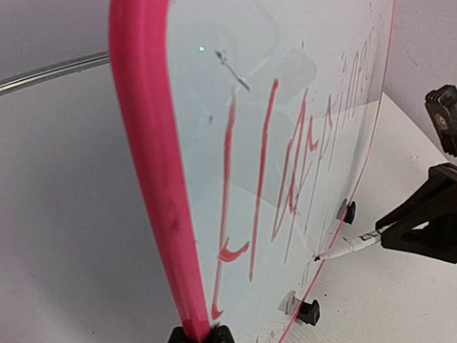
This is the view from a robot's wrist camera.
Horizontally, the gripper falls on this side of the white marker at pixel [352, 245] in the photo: left
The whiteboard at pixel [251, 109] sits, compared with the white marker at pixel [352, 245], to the left in the photo.
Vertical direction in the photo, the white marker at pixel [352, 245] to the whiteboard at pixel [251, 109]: up.
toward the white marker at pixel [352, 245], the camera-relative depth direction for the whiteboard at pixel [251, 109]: farther
